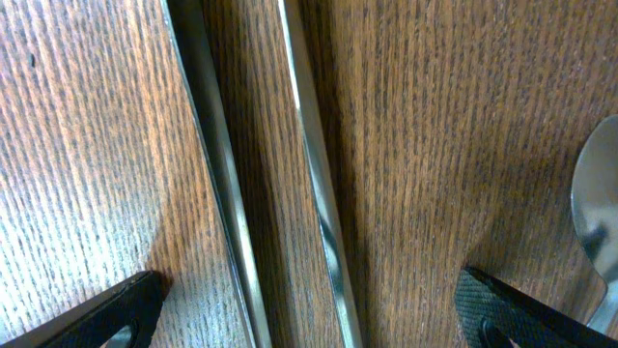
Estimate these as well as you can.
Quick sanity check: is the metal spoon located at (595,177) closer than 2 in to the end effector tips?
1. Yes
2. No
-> 2
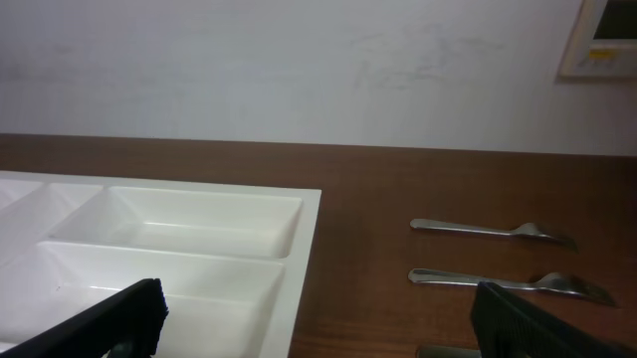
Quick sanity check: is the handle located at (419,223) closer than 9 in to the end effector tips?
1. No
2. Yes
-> 1
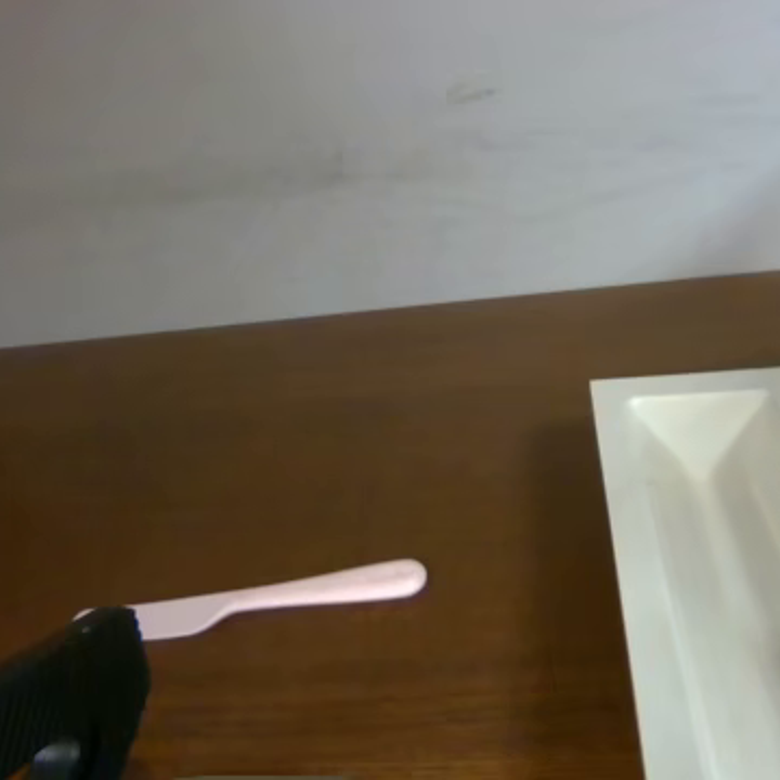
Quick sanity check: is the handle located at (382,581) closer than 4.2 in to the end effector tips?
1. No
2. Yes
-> 1
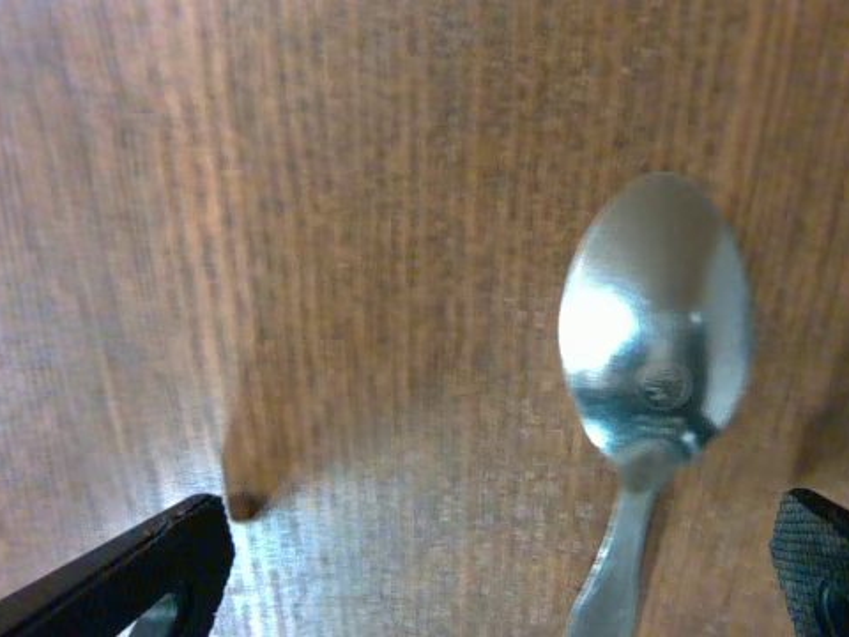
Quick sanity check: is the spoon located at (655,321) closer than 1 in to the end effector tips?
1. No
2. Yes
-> 1
